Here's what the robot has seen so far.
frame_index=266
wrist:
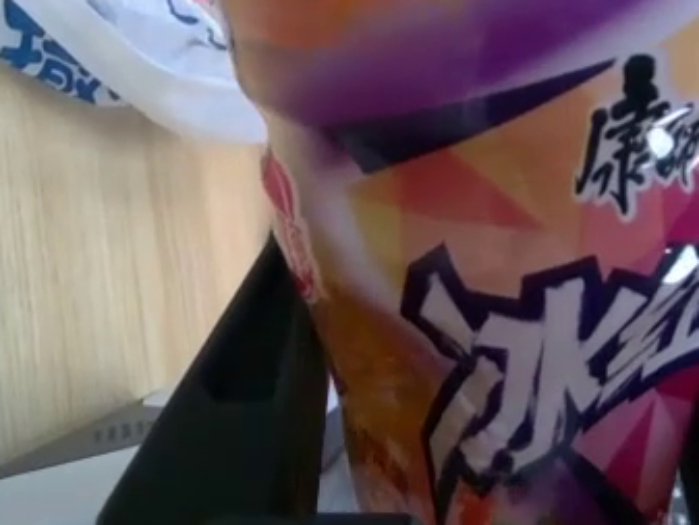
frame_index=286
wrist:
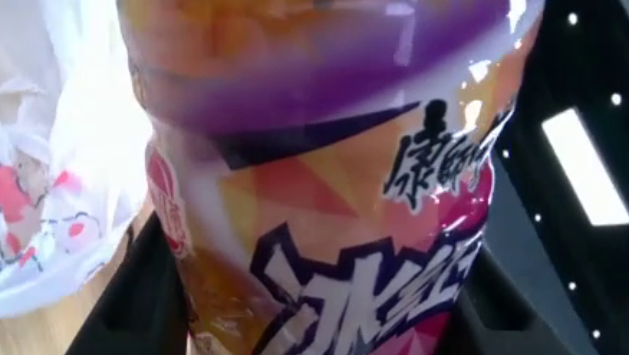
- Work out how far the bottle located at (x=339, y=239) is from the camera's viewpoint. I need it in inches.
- 2.7 inches
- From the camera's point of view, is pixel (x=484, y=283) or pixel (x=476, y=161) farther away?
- pixel (x=484, y=283)
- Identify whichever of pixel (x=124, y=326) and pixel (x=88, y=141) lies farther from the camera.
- pixel (x=88, y=141)
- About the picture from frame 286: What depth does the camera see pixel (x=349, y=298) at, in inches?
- 2.8 inches
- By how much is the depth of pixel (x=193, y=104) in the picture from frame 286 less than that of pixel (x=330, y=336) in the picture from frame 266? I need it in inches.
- 0.9 inches
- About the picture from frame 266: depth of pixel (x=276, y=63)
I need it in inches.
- 2.6 inches
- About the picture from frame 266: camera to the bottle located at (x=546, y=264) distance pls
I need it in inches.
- 2.6 inches
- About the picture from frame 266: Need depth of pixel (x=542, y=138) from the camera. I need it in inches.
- 2.3 inches
